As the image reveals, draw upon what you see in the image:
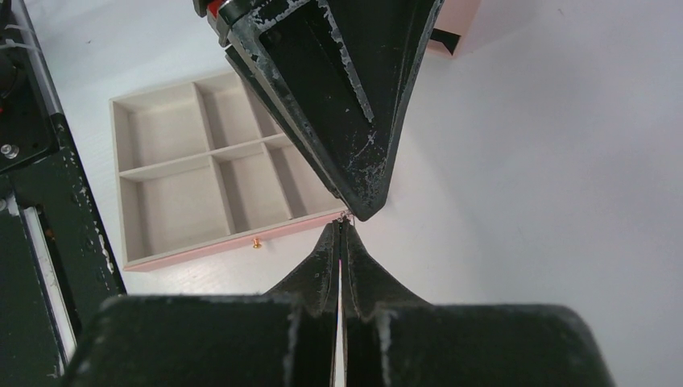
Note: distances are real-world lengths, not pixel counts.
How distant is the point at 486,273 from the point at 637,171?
18.2cm

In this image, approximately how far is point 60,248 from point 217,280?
0.153m

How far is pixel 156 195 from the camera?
0.327 meters

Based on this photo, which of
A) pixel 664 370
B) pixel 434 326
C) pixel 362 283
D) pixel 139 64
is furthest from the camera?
pixel 139 64

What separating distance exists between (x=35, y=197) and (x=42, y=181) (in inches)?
0.65

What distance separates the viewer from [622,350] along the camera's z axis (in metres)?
0.289

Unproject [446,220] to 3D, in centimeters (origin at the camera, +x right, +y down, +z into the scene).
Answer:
(9.4, 2.5, 32.0)

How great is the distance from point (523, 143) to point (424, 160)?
0.100 metres

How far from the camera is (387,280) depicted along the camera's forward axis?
0.287 feet

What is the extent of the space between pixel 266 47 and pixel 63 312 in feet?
1.115

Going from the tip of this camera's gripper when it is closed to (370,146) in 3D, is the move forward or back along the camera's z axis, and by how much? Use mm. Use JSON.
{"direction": "back", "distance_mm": 26}

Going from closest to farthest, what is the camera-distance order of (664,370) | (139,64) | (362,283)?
(362,283), (664,370), (139,64)

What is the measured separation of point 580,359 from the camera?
0.030 m

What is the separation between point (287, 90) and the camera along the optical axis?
100mm

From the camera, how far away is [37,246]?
0.319 metres

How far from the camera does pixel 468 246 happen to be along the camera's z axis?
31.4 cm

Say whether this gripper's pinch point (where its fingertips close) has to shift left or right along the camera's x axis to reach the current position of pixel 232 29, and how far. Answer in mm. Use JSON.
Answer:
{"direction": "left", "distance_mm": 27}

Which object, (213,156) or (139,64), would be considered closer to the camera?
(213,156)

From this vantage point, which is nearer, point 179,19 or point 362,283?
point 362,283

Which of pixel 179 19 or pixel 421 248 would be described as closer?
pixel 421 248

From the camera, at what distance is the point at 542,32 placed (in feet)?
1.221

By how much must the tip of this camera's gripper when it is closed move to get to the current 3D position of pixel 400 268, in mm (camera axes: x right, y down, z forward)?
(52, 50, 161)

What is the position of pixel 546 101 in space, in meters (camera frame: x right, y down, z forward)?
(0.205, -0.093, 0.350)

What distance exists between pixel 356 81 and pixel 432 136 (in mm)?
247

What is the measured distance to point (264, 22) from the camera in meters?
0.089

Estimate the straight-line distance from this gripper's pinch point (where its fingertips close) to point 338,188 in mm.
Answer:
31

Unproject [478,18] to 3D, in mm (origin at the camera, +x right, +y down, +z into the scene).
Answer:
(146, -192, 378)
